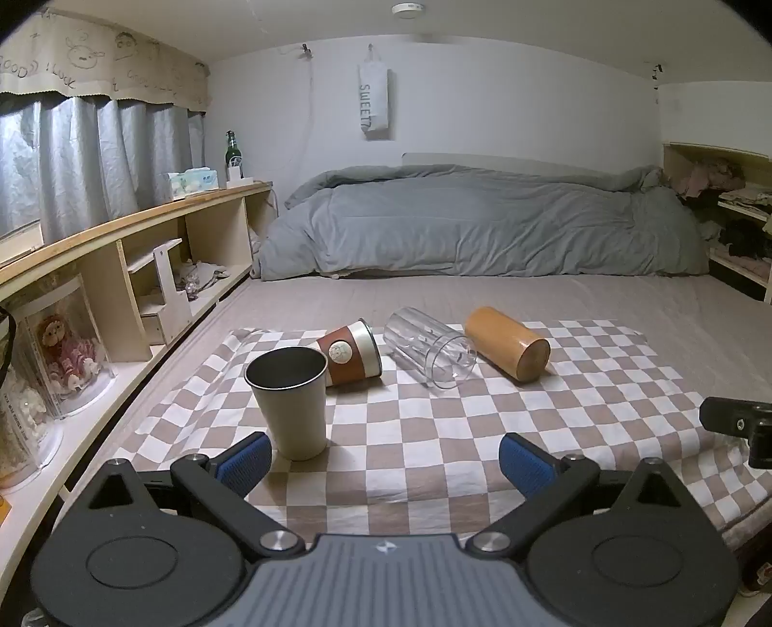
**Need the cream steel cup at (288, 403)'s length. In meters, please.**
0.121 m

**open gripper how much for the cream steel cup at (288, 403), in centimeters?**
6.7 cm

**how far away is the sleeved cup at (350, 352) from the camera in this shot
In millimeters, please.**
464 mm

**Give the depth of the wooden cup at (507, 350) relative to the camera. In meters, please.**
0.474 m

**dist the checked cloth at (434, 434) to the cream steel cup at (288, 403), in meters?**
0.172 m

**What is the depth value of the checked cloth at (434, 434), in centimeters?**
40.2 cm

